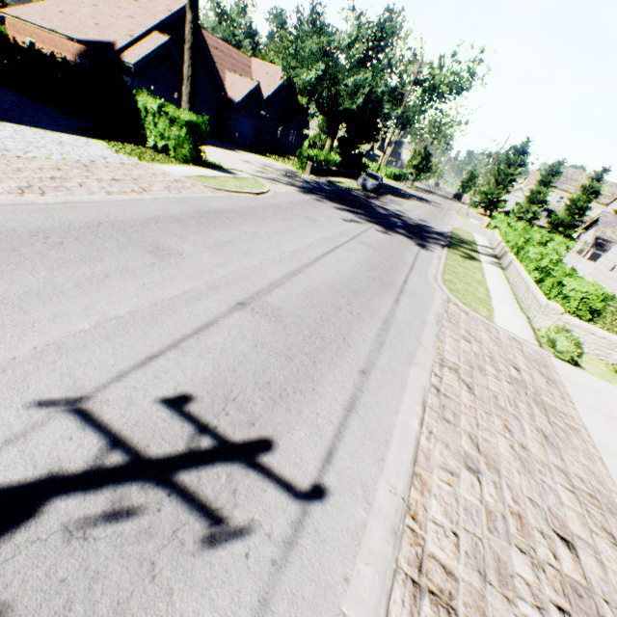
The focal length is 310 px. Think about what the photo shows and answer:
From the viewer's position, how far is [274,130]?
118 feet

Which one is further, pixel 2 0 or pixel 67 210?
pixel 2 0

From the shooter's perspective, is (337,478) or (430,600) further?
(337,478)

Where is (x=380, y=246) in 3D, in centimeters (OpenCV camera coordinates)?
(314, -272, 1351)

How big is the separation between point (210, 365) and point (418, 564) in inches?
132

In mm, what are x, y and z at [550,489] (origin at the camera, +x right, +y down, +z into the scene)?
(3494, 2605, 4445)

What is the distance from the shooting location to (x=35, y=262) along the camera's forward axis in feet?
17.0

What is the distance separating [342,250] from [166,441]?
9076 millimetres

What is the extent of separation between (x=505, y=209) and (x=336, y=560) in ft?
255

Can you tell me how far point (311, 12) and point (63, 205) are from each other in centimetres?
3437

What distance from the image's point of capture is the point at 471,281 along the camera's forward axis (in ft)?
42.5

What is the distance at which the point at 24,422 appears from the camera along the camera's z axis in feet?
10.0

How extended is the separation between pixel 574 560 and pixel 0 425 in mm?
6374

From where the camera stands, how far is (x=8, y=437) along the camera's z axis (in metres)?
2.91

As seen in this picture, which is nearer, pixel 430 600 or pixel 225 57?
pixel 430 600

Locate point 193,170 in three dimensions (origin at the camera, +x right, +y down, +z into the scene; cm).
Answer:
(-529, -636, 1417)

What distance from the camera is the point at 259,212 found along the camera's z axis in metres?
12.0

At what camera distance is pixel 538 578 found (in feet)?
10.8

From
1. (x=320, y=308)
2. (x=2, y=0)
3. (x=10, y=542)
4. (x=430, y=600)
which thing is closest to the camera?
(x=10, y=542)

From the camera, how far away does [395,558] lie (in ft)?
9.99

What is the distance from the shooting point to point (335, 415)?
14.4ft

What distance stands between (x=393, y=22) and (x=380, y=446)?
38392 mm

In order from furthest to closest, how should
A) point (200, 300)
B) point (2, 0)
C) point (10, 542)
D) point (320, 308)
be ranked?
1. point (2, 0)
2. point (320, 308)
3. point (200, 300)
4. point (10, 542)
